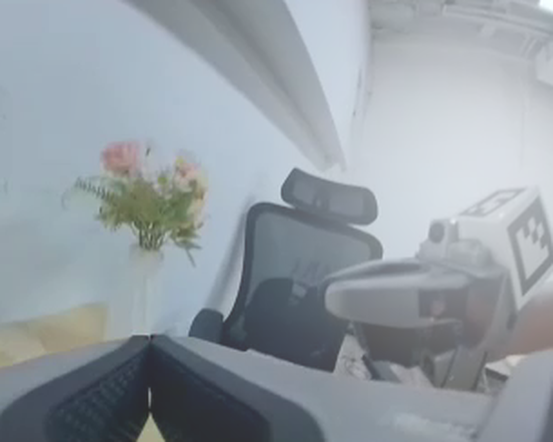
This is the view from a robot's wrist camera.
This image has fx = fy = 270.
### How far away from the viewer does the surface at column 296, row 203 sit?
about 41.7in

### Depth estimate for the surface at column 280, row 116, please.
about 45.7in

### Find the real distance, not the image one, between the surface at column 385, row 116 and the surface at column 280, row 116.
about 90.8in

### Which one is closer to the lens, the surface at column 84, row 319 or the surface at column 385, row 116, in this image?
the surface at column 84, row 319

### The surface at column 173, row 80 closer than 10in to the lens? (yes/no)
no

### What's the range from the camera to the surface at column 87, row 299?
about 17.6in

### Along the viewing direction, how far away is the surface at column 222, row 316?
about 32.7in

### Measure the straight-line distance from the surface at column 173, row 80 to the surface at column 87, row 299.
about 19.6in

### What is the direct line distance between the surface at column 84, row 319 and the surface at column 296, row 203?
about 32.0in

